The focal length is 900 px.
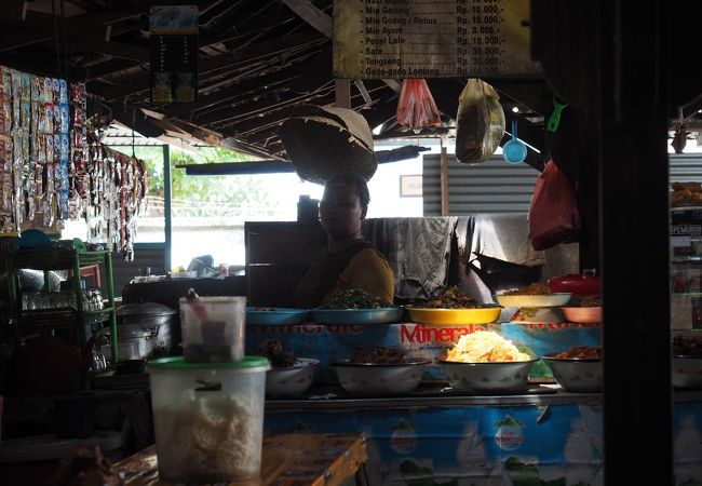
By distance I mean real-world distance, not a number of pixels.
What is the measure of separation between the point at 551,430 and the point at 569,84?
2544 mm

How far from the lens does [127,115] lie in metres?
9.48

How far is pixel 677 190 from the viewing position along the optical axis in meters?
8.25

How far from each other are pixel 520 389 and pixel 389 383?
0.73m

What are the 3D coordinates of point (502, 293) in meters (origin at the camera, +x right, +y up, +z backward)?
(1.00, -0.33, -5.93)

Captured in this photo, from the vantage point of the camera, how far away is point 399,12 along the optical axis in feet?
18.8

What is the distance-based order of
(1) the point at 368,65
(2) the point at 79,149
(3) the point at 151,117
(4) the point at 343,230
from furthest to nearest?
1. (3) the point at 151,117
2. (2) the point at 79,149
3. (4) the point at 343,230
4. (1) the point at 368,65

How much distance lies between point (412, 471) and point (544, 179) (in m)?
3.54

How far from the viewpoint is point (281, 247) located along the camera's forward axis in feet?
30.4

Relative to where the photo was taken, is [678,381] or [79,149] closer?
[678,381]

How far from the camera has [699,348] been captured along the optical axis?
5.08m

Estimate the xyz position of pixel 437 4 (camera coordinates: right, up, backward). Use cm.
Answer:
(56, 152, -573)

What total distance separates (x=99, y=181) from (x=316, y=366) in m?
5.42

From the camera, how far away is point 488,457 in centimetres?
488

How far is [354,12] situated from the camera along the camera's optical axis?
226 inches

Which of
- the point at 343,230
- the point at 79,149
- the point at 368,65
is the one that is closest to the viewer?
the point at 368,65

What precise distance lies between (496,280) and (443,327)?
18.3 feet

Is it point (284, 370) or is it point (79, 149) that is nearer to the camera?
point (284, 370)

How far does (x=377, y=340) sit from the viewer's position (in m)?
5.44

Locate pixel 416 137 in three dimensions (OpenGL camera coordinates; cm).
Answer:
(102, 164, -1395)

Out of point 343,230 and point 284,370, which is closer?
point 284,370

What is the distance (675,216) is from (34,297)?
212 inches

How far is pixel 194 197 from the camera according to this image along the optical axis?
29.0 m
